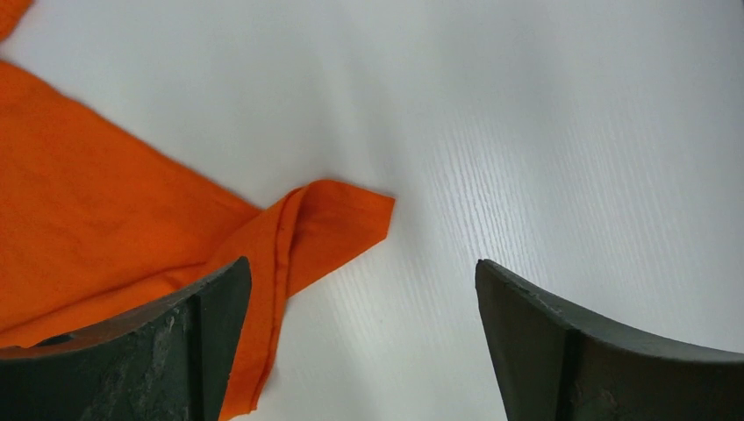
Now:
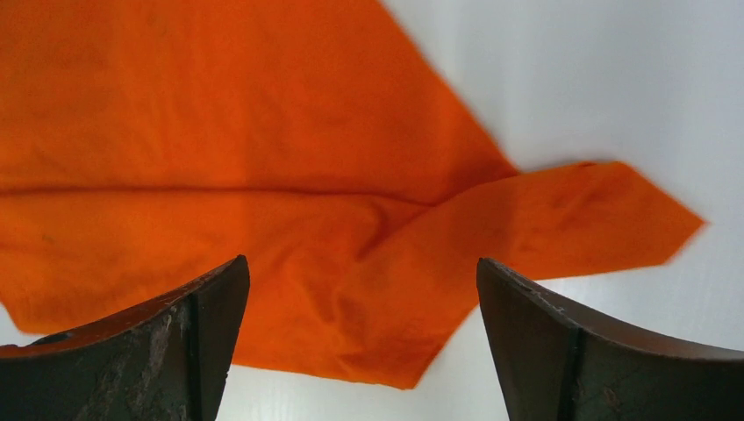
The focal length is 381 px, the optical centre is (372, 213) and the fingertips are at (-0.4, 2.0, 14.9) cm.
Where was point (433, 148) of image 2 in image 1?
[195, 218]
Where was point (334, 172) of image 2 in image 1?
[129, 265]
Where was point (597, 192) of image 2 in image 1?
[312, 206]
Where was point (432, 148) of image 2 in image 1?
[195, 218]
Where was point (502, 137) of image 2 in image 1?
[240, 190]
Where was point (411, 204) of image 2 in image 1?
[194, 266]
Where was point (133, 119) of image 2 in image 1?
out of view
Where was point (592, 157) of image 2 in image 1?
[302, 182]
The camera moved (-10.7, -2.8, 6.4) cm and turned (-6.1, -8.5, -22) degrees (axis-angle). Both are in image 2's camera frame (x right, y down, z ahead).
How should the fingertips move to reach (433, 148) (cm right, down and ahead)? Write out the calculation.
In image 1: (195, 218)
Lens distortion: small
Corrected for the turn = (195, 218) rotated by (6.1, 8.5, 22) degrees = (275, 125)
Shift in x = 275 - 433 = -158 px
Pixels from centre = 275 - 372 = -97 px
Depth = (focal length * move right - pixels from centre * move ahead) / shift = (381 * (-10.7) - (-97) * 6.4) / (-158) = (-4076.7 - (-620.8)) / (-158) = -3455.9 / (-158) = 21.9 cm
Right of the camera = (x - centre x) * depth / focal length = (433 - 372) * 21.9 / 381 = 3.5 cm
Down from the camera = (y - centre y) * depth / focal length = (148 - 213) * 21.9 / 381 = -3.7 cm
From the fingertips = (right, down, depth) - fingertips = (3.5, -3.7, 21.9) - (-0.4, 2.0, 14.9) = (3.9, -5.7, 7.0) cm
Is that point where the fingertips would close? no
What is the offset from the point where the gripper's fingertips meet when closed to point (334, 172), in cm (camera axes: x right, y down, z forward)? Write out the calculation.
In image 1: (129, 265)
Lens distortion: small
Corrected for the turn = (129, 265) rotated by (6.1, 8.5, 22) degrees = (206, 145)
Shift in x = 206 - 334 = -128 px
Pixels from centre = 206 - 372 = -166 px
Depth = (focal length * move right - pixels from centre * move ahead) / shift = (381 * (-10.7) - (-166) * 6.4) / (-128) = (-4076.7 - (-1062.4)) / (-128) = -3014.3 / (-128) = 23.5 cm
Right of the camera = (x - centre x) * depth / focal length = (334 - 372) * 23.5 / 381 = -2.3 cm
Down from the camera = (y - centre y) * depth / focal length = (172 - 213) * 23.5 / 381 = -2.5 cm
From the fingertips = (right, down, depth) - fingertips = (-2.3, -2.5, 23.5) - (-0.4, 2.0, 14.9) = (-1.9, -4.5, 8.6) cm
Is that point where the fingertips would close? no
